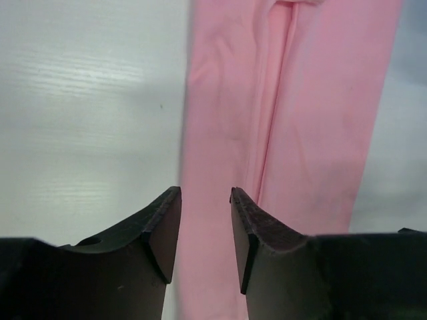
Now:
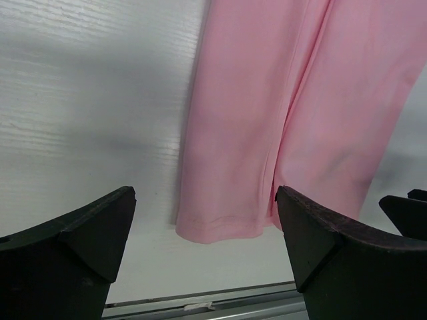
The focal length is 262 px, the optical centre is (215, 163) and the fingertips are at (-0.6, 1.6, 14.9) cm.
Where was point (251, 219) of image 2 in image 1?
[232, 316]
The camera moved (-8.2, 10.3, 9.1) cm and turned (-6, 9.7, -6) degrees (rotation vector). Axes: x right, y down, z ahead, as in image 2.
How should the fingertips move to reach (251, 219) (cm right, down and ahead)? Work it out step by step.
In image 1: (232, 316)
Lens distortion: small
Without the rotation = (232, 316) rotated by (6, -9.7, 6) degrees = (174, 281)
Parallax in x = 174 − 251 = -77 px
Pixels from centre = 174 − 215 = -41 px
Depth = (focal length × move right − pixels from centre × move ahead) / parallax = (262 × (-8.2) − (-41) × 9.1) / (-77) = (-2148.4 − (-373.1)) / (-77) = -1775.3 / (-77) = 23.1 cm
Right of the camera = (x − centre x) × depth / focal length = (251 − 215) × 23.1 / 262 = 3.2 cm
Down from the camera = (y − centre y) × depth / focal length = (219 − 163) × 23.1 / 262 = 4.9 cm
Offset = (right, down, depth) − fingertips = (3.2, 4.9, 23.1) − (-0.6, 1.6, 14.9) = (3.8, 3.3, 8.2) cm
Would closing now pinch that exact spot? no
